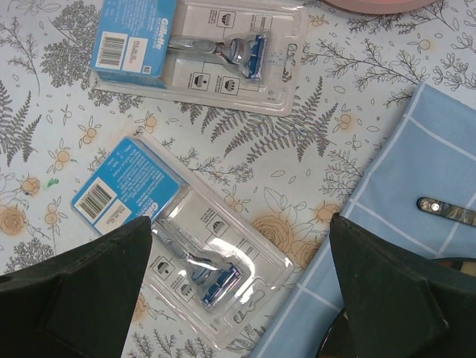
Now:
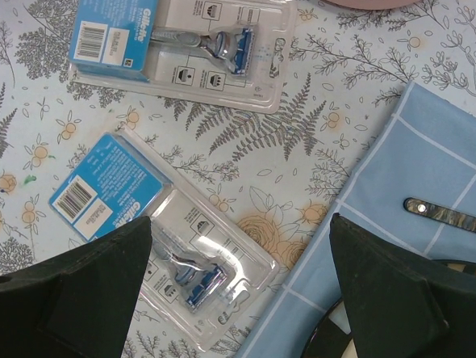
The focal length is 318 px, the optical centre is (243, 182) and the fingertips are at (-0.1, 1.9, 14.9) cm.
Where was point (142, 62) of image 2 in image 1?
[160, 69]
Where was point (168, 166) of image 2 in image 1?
[184, 168]
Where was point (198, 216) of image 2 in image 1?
[213, 216]
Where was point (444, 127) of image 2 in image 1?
[456, 126]
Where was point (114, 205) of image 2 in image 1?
[133, 206]
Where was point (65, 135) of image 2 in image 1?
[86, 139]
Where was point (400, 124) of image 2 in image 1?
[412, 124]
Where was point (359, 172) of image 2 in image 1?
[372, 172]
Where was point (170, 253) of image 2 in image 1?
[187, 253]
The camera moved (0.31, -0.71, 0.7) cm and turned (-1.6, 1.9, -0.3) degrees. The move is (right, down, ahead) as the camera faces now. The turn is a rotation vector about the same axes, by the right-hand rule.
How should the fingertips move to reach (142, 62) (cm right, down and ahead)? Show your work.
Match in image 1: (160, 69)
Lens distortion: small
With the camera's turn undone = (160, 69) rotated by (1.6, -1.9, 0.3) degrees = (148, 57)
Disparity in x = 148 - 142 = 6 px, too small to triangulate
Estimated depth ≈ 26.3 cm
Right of the camera = (x - centre x) × depth / focal length = (142 - 243) × 26.3 / 318 = -8.4 cm
Down from the camera = (y - centre y) × depth / focal length = (62 - 182) × 26.3 / 318 = -9.9 cm
Offset = (right, down, depth) - fingertips = (-8.4, -9.9, 26.3) - (-0.1, 1.9, 14.9) = (-8.3, -11.8, 11.4) cm
Between the fingers? no
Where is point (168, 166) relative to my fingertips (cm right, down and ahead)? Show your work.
Match in image 1: (184, 168)
Lens distortion: small
With the camera's turn undone = (184, 168) rotated by (1.6, -1.9, 0.3) degrees = (173, 159)
Disparity in y = 159 - 166 = -7 px, too small to triangulate
Estimated depth ≈ 28.2 cm
Right of the camera = (x - centre x) × depth / focal length = (168 - 243) × 28.2 / 318 = -6.7 cm
Down from the camera = (y - centre y) × depth / focal length = (166 - 182) × 28.2 / 318 = -1.4 cm
Offset = (right, down, depth) - fingertips = (-6.7, -1.4, 28.2) - (-0.1, 1.9, 14.9) = (-6.6, -3.3, 13.3) cm
Between the fingers? no
